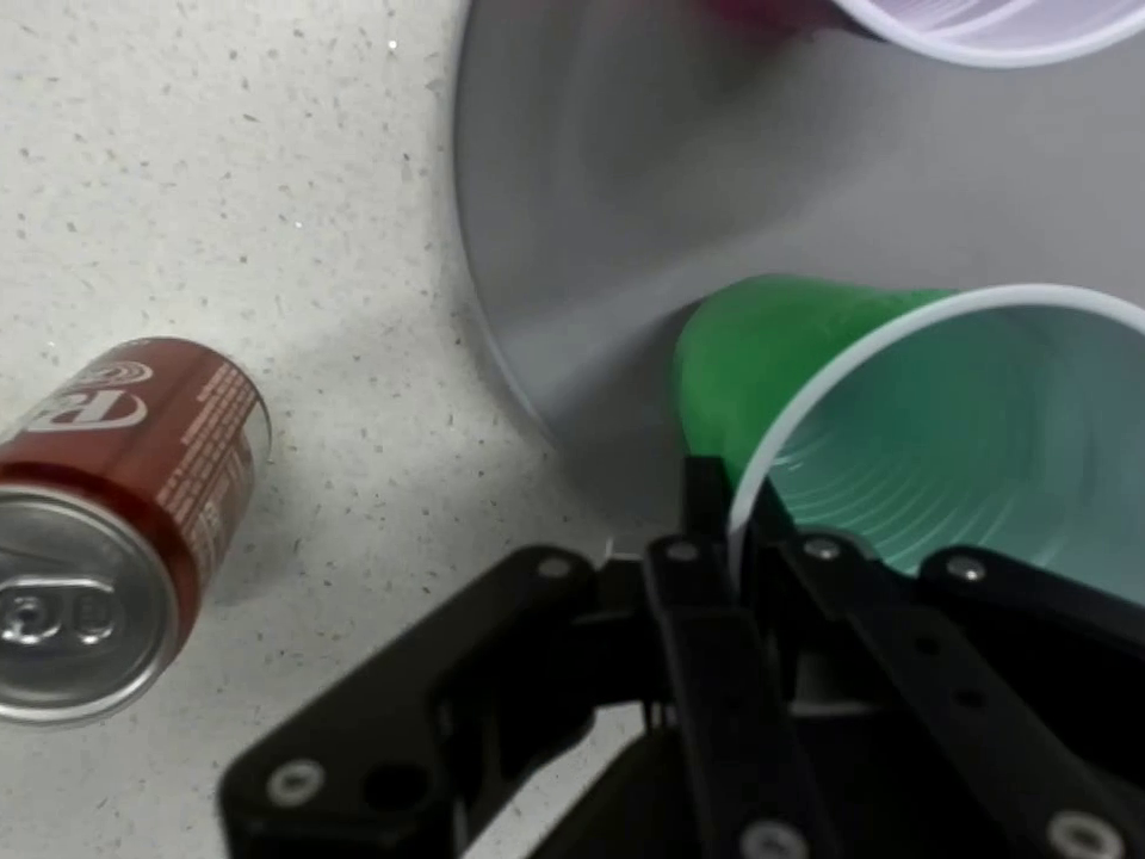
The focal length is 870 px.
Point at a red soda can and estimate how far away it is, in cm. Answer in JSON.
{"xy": [53, 556], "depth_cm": 16.3}
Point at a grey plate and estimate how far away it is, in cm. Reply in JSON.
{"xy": [688, 159], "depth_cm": 25.3}
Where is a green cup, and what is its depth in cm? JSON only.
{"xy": [996, 419], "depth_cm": 20.0}
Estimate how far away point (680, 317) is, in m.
0.27
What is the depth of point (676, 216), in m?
0.26
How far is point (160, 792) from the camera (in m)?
0.31
